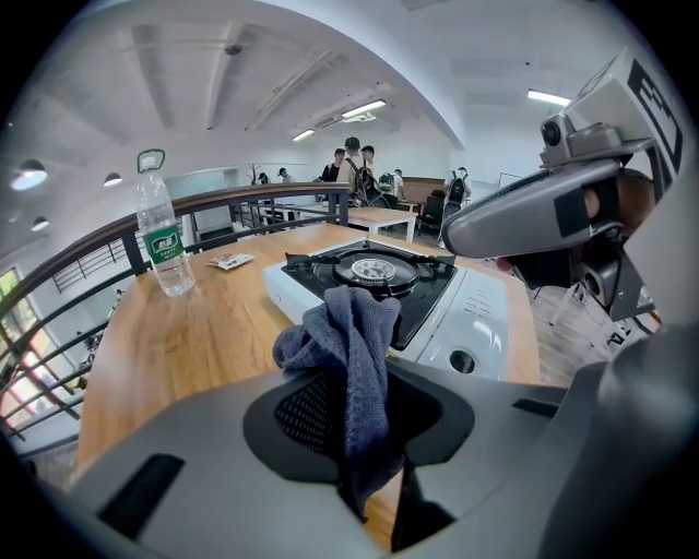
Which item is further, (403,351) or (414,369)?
(403,351)

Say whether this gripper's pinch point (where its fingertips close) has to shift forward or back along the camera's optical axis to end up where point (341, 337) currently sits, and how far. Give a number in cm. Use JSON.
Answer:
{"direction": "back", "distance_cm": 2.7}

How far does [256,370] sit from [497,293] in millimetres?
335

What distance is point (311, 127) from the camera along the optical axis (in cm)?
374.1

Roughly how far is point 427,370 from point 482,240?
73 mm

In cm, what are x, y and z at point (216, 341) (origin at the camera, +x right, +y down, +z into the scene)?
(-20.5, 9.6, 20.4)

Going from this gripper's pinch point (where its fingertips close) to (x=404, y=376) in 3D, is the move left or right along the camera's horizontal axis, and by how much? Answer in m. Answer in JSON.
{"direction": "right", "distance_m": 0.019}

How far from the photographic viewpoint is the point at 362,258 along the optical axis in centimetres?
28.3

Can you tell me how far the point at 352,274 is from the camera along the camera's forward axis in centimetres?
23.5

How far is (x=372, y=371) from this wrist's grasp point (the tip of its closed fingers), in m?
0.04

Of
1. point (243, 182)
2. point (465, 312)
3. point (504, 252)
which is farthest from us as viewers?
point (243, 182)

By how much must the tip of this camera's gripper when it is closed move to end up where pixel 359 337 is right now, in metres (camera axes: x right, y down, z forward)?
(-0.003, -0.023, -0.029)

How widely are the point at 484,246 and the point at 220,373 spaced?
0.29 meters

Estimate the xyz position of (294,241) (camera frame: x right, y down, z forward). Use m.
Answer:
(-0.221, -0.147, 0.625)

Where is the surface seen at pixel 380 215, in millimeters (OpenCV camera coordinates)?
(268, -563, 1400)

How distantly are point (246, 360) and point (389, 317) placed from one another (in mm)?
201

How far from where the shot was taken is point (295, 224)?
0.94 m

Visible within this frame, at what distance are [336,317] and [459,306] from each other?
0.497ft

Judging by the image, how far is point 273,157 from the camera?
4.29 meters

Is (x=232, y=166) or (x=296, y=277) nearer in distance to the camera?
(x=296, y=277)

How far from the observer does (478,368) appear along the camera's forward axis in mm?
102

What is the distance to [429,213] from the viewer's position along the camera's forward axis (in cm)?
368.3

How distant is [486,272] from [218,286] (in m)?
0.74

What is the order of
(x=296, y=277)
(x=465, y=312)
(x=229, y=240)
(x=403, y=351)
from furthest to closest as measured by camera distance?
(x=229, y=240) → (x=296, y=277) → (x=465, y=312) → (x=403, y=351)

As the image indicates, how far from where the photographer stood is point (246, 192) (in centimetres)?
65.7

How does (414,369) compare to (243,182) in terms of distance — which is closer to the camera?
(414,369)

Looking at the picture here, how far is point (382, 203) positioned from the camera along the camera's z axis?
2113 millimetres
